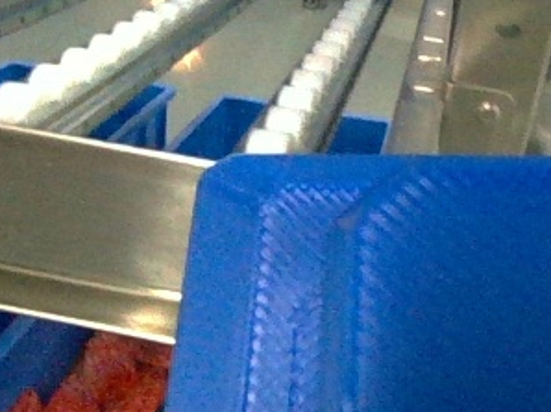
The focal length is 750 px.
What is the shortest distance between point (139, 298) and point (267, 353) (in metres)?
0.30

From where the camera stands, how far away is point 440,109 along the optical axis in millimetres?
400

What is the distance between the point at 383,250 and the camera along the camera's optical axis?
0.07m

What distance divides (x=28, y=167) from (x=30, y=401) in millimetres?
540

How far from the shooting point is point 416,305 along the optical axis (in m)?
0.07

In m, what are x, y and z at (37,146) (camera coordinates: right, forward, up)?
(-0.097, 0.325, 0.025)

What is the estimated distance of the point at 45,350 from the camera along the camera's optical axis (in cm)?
85.2

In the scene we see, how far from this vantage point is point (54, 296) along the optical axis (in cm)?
37.0

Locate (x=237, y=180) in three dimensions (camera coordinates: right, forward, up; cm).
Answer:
(-0.4, 8.0, 0.3)

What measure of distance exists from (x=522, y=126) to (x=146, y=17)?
1.006 feet

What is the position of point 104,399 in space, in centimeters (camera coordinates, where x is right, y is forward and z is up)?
(-17.8, 83.5, -20.6)

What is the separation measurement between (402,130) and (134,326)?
158 millimetres

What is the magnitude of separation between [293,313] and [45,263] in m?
0.31

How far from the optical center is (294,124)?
1.376 feet

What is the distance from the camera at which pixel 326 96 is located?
0.48 m

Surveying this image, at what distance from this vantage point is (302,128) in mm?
422

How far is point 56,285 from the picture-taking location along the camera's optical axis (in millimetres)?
370

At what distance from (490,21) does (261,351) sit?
34.2 centimetres
